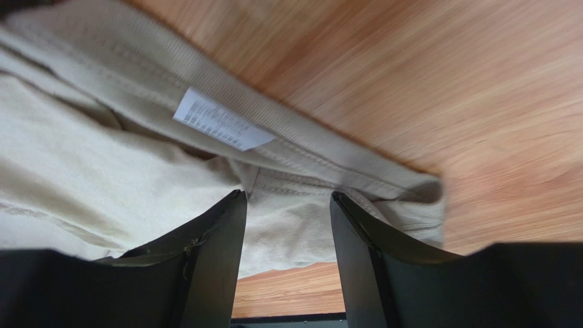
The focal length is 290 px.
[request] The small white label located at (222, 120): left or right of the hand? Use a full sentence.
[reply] To line up with the small white label located at (222, 120), the gripper must shift left.
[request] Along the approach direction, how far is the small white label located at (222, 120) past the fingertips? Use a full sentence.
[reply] The along-axis distance from the fingertips to the small white label located at (222, 120) works out to 0.8 cm.
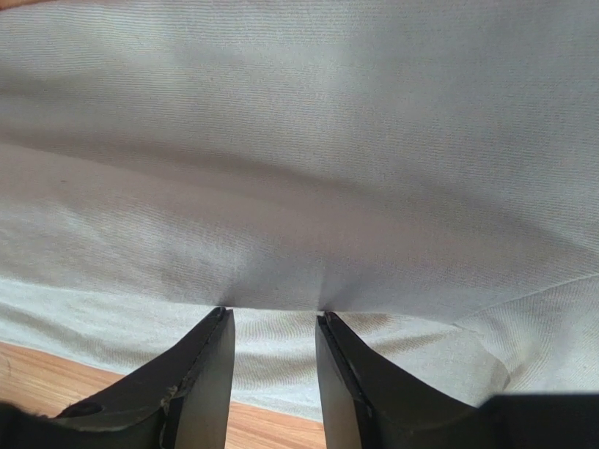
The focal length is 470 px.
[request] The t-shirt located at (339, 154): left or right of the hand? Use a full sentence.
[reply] To line up with the t-shirt located at (339, 154), the gripper must shift right.
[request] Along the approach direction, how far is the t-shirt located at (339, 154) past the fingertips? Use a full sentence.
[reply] The along-axis distance from the fingertips to the t-shirt located at (339, 154) works out to 3.5 cm.
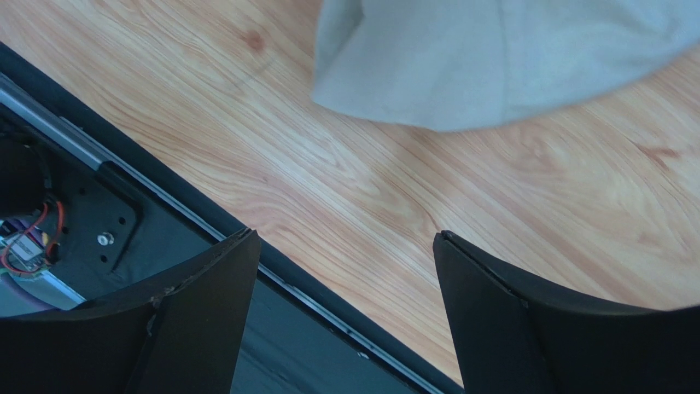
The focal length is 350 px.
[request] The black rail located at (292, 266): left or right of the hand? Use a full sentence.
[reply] To line up with the black rail located at (292, 266), the gripper must shift left.
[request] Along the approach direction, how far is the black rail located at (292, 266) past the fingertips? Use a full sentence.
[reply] The along-axis distance from the fingertips to the black rail located at (292, 266) works out to 4.8 cm.
